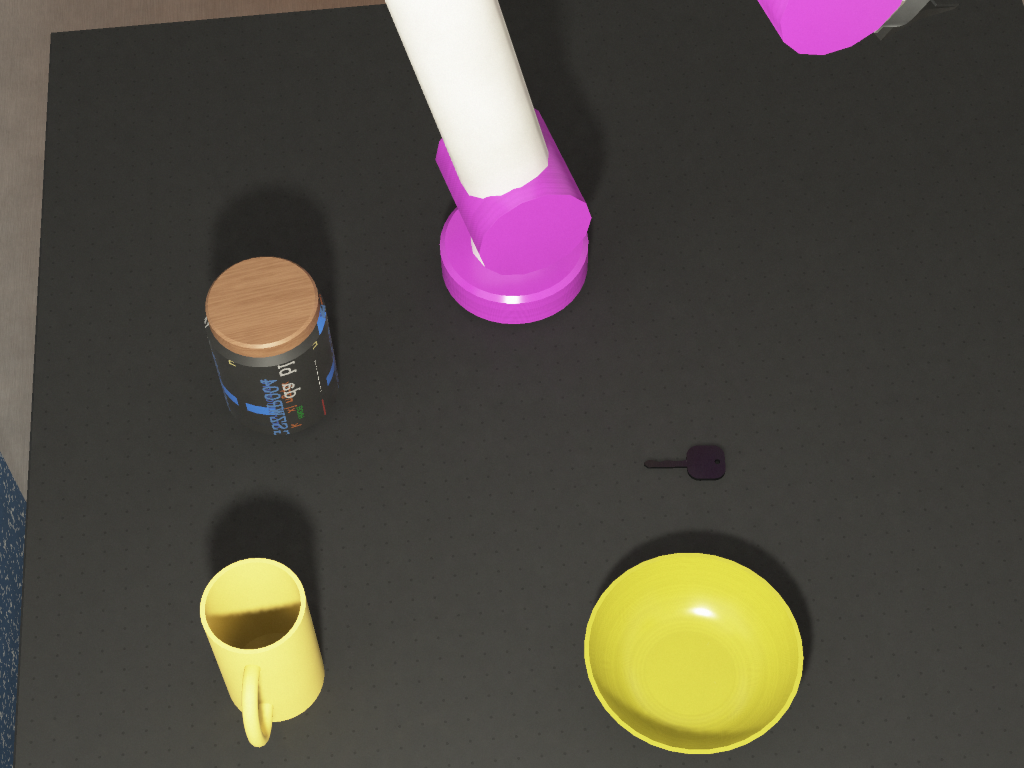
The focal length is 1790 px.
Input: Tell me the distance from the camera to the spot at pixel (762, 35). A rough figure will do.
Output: 1.5 m
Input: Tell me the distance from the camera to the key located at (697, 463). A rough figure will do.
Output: 1.3 m
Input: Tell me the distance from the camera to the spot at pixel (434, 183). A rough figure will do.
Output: 1.4 m
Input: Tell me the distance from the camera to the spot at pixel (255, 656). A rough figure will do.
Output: 1.1 m
